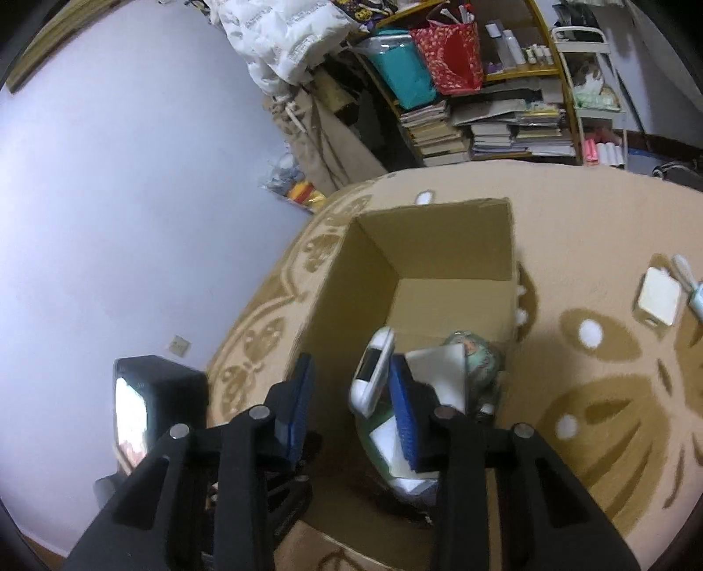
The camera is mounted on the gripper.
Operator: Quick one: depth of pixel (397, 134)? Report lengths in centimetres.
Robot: 102.1 cm
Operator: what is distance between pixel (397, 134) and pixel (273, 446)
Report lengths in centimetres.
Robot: 122.2 cm
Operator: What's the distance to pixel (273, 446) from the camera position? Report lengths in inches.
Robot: 2.5 in
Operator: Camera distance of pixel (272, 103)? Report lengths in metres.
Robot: 0.877 m
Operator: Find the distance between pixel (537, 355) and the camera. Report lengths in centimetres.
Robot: 18.6 cm
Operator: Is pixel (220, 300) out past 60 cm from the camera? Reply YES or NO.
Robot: YES
